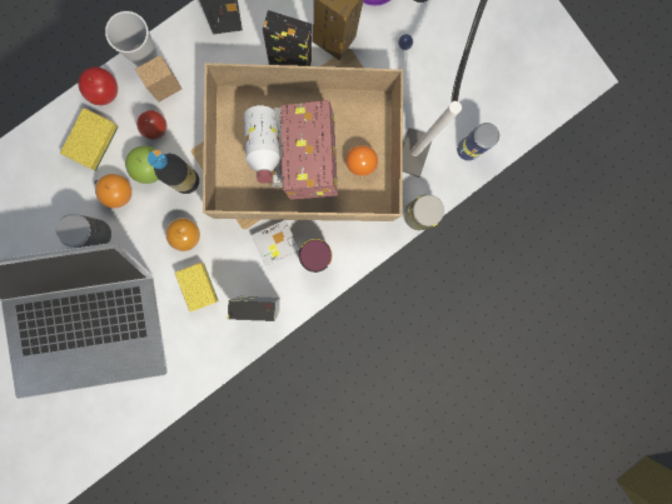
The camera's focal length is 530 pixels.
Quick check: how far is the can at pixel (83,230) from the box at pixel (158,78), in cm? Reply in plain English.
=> 34.2 centimetres or so.
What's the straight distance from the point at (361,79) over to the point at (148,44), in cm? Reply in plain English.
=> Around 44.0 centimetres, point to point.
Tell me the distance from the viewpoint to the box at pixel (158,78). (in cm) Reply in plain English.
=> 108.7 centimetres.
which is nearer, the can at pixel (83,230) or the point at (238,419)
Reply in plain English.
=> the can at pixel (83,230)
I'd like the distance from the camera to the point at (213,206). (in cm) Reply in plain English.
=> Roughly 115.1 centimetres from the viewpoint.
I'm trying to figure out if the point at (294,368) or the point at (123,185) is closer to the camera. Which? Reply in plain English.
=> Should be the point at (123,185).
